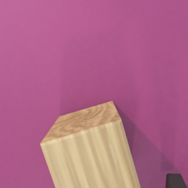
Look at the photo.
measured depth of the block at pixel column 90, row 150 (cm): 7.4
measured depth of the spot at pixel column 141, row 112 (cm): 11.4
measured depth of the spot at pixel column 112, row 22 (cm): 10.8
